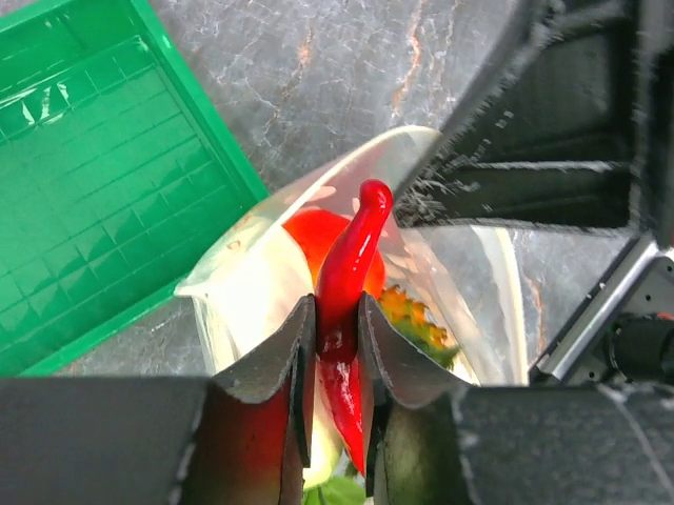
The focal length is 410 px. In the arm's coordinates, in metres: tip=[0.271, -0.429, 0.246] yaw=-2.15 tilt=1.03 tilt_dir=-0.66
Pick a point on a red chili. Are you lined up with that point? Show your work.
Red chili: at (350, 258)
Where the gripper would land, going straight down: (338, 305)
Gap right in the picture ≈ 0.002 m
Gap up in the picture ≈ 0.015 m
Picture right, in the arm's axes = (cos(yaw), sin(yaw)) = (cos(-2.15), sin(-2.15)) = (-0.547, -0.837)
Picture up, in the arm's axes = (-sin(yaw), cos(yaw)) = (0.837, -0.547)
Move = gap right × picture right + gap up × picture up = 0.002 × (-0.547, -0.837) + 0.015 × (0.837, -0.547) = (0.011, -0.010) m
Goal = tip + move = (0.271, -0.429) + (0.011, -0.010) = (0.282, -0.439) m
Length of the move = √(0.011² + (-0.010)²) = 0.015 m
Lined up (within 0.02 m)? 0.015 < 0.02, so yes
